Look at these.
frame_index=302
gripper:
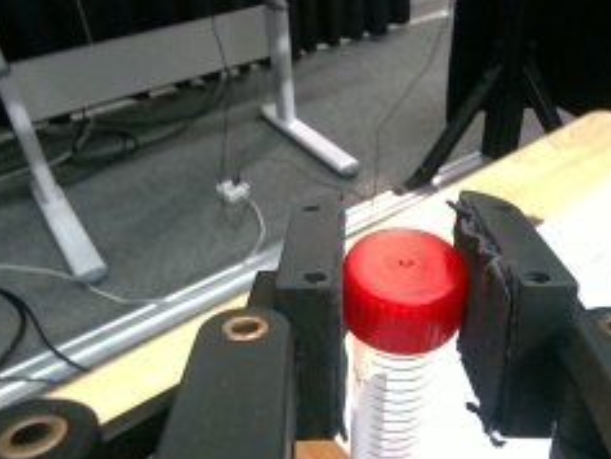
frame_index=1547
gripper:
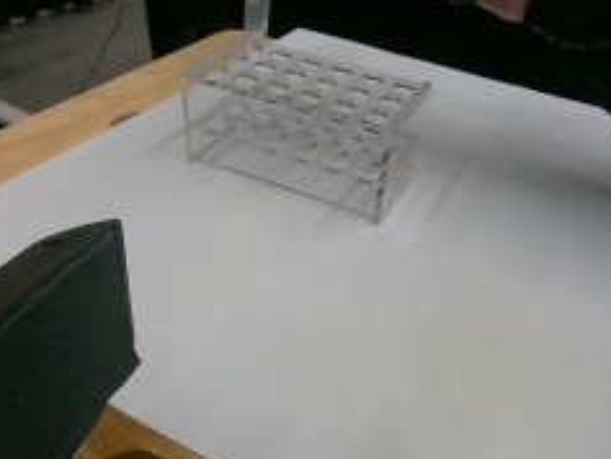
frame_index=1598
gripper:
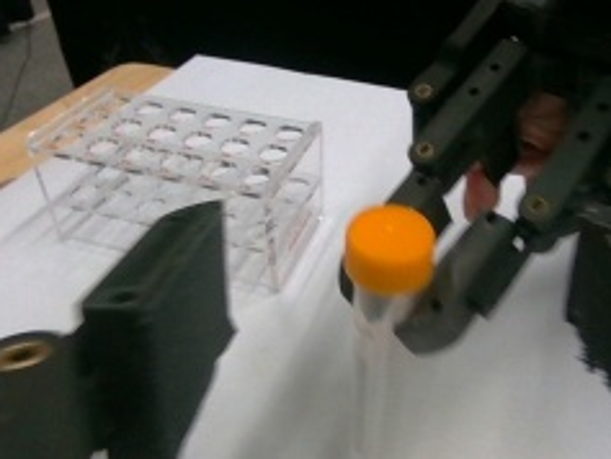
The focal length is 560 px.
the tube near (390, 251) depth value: 126 mm
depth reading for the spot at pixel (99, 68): 1507 mm
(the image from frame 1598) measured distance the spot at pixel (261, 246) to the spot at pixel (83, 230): 121 mm
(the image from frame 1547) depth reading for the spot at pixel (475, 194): 405 mm
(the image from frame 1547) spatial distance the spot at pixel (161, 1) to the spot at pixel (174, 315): 1382 mm
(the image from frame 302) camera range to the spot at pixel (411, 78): 2162 mm
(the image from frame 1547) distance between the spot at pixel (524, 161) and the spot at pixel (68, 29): 2264 mm
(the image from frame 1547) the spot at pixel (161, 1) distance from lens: 1490 mm
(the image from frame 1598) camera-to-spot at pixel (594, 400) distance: 265 mm
